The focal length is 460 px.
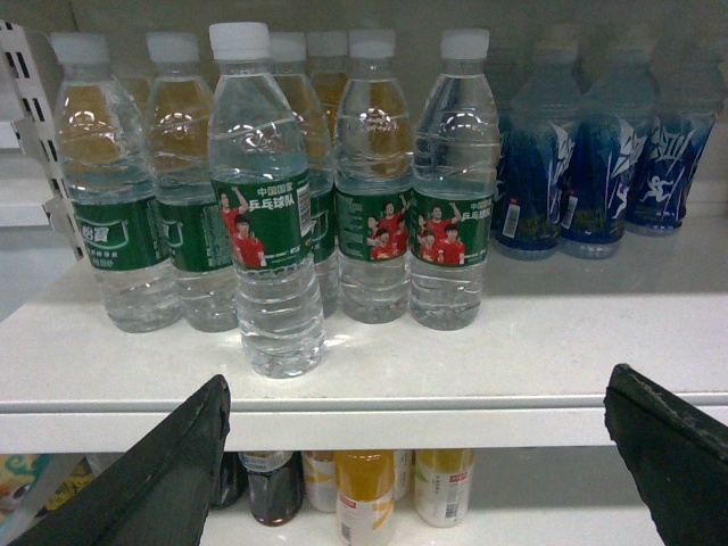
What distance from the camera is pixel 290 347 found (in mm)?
320

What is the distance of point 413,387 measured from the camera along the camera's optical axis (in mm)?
327

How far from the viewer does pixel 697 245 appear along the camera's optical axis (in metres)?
0.53

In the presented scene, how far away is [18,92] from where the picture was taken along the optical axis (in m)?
0.53

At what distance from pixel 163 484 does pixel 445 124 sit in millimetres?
295

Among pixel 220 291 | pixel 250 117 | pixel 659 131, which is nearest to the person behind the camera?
pixel 250 117

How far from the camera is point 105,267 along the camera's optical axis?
1.156 ft

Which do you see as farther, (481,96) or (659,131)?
(659,131)

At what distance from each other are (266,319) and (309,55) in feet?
0.70

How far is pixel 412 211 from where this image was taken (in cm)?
35.5

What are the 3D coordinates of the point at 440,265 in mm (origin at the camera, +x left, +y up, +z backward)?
(-55, 13, -355)

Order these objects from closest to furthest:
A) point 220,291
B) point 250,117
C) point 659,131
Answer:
1. point 250,117
2. point 220,291
3. point 659,131

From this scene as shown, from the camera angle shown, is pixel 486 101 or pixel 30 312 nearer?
pixel 486 101

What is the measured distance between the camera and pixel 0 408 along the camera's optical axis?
1.037 ft

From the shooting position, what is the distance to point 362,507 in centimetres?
46.0

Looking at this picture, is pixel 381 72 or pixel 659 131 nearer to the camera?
pixel 381 72

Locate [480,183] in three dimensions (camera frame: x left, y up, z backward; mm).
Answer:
(-79, 72, -326)

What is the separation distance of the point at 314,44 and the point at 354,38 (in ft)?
0.20

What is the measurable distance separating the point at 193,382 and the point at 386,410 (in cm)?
14.2

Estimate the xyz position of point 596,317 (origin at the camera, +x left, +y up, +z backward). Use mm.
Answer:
(-202, -31, -403)

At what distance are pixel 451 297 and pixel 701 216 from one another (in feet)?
1.49

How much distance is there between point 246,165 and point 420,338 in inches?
7.88

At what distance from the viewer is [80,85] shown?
307 mm
